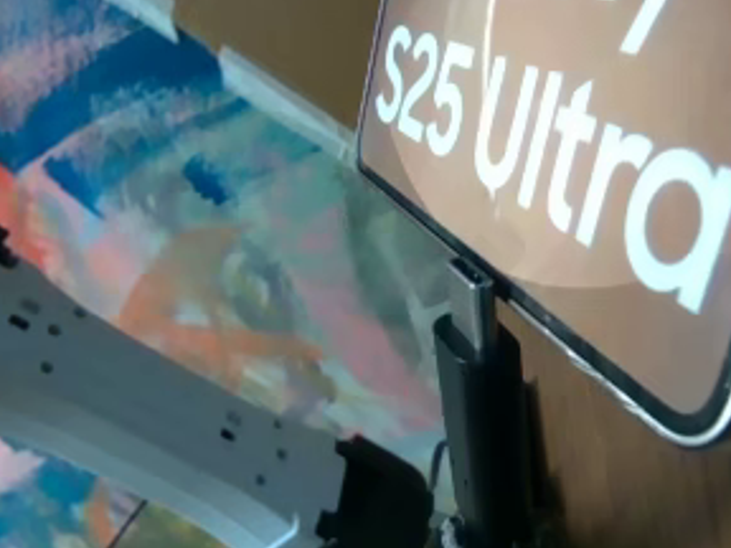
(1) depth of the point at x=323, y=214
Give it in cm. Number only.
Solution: 100.7
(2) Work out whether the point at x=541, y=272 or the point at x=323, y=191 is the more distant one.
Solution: point at x=323, y=191
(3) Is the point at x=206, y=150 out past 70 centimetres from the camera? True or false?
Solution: true
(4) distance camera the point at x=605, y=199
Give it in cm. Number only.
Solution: 6.0
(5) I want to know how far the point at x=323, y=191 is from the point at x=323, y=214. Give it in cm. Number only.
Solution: 3.0
